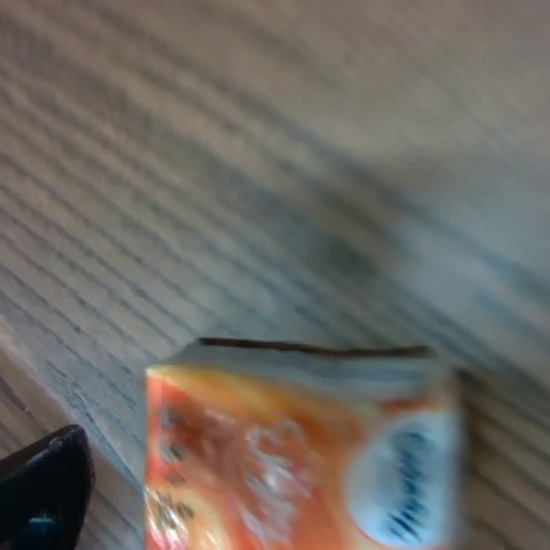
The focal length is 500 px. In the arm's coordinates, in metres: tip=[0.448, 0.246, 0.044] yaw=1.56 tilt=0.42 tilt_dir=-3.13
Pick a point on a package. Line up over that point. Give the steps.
Package: at (304, 434)
Where the gripper would land: (328, 430)
Offset right in the image ≈ -0.005 m
Offset up in the image ≈ -0.001 m
Image right, in the arm's axes = (cos(yaw), sin(yaw)) = (cos(1.56), sin(1.56)) = (0.011, 1.000)
Image up, in the arm's axes = (-sin(yaw), cos(yaw)) = (-1.000, 0.011)
Move = offset right × image right + offset up × image up = -0.005 × (0.011, 1.000) + (-0.001) × (-1.000, 0.011) = (0.001, -0.005) m
Target = tip + move = (0.448, 0.246) + (0.001, -0.005) = (0.449, 0.241) m
Length of the move = √(0.001² + (-0.005)²) = 0.005 m
Lined up to begin with (within 0.02 m)? 0.005 < 0.02, so yes
